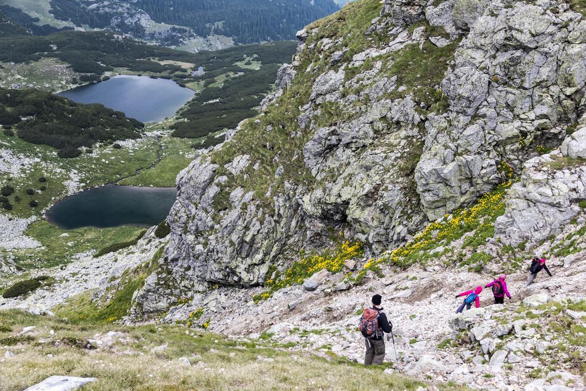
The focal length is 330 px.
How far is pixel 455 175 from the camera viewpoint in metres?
25.5

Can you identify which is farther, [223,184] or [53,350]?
[223,184]

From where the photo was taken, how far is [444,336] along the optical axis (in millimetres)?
14922

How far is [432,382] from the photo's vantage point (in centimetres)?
1173

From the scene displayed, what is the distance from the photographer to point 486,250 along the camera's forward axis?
66.3 ft

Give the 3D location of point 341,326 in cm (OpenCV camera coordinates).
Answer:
(285, 769, 1922)

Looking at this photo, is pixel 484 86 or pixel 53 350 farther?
pixel 484 86

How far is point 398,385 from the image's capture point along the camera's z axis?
36.5ft

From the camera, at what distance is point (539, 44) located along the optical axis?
25.9 meters

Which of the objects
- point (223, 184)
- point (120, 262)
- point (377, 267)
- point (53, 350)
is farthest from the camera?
point (120, 262)

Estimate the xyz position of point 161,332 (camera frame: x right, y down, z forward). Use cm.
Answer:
(-749, 780, 1869)

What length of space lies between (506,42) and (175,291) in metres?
40.3

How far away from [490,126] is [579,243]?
39.6 ft

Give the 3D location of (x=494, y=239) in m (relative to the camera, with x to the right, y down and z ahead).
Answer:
(12.61, 2.74, 20.52)

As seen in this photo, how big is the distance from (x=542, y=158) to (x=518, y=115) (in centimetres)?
566

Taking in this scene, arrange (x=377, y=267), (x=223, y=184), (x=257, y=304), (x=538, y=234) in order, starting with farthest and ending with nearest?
(x=223, y=184), (x=257, y=304), (x=377, y=267), (x=538, y=234)

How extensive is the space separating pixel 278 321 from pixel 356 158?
1634 cm

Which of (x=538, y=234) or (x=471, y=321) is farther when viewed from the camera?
(x=538, y=234)

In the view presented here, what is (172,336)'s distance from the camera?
17906 mm

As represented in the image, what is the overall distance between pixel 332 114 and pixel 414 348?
85.3 feet

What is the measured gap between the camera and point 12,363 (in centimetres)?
1045

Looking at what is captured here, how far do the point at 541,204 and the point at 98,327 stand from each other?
26.0 meters

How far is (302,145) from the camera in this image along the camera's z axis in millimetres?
36656
